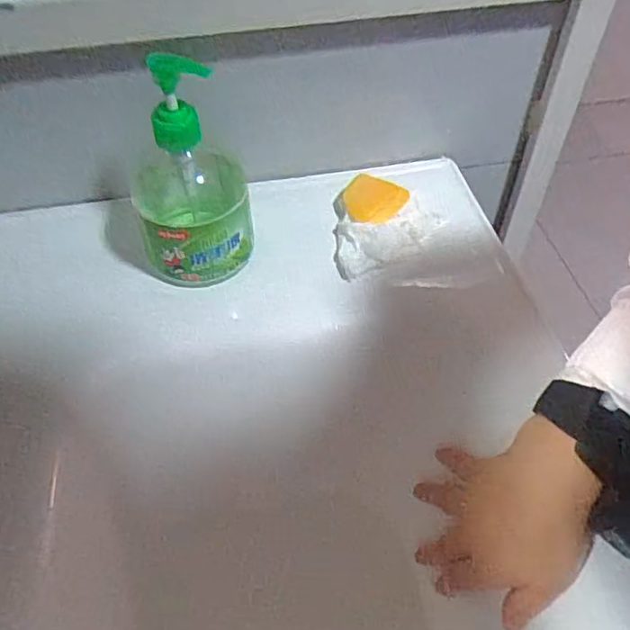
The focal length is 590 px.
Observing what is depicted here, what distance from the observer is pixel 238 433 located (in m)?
0.466

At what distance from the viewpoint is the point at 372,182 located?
50.8cm

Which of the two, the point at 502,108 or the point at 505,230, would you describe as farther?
the point at 505,230

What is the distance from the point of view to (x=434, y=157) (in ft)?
1.820

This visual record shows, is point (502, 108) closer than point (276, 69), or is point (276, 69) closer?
point (276, 69)

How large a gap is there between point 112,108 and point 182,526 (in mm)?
320

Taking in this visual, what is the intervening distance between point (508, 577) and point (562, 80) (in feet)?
1.342

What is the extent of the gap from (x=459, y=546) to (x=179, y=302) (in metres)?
0.265

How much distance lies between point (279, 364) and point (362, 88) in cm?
24.2

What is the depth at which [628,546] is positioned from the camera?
12.54 inches

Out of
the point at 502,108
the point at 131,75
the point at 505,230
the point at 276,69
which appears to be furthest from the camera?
the point at 505,230

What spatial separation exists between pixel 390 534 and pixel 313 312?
0.183 m

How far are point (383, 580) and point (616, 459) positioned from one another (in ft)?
0.701

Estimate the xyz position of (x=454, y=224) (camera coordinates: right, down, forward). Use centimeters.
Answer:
(11.7, -7.6, 49.6)

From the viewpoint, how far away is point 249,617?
43.8 cm

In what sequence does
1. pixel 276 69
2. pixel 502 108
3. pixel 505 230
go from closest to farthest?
pixel 276 69
pixel 502 108
pixel 505 230

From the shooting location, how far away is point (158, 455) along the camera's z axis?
1.483 feet

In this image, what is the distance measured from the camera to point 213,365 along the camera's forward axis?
1.500ft

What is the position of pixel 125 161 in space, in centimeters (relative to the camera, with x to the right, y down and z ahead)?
(-15.2, -12.3, 47.6)

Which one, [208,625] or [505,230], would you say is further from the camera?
[505,230]

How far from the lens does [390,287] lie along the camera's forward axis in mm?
460

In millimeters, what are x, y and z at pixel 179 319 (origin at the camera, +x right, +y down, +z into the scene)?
(-104, 3, 454)

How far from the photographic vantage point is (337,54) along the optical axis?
0.460 metres
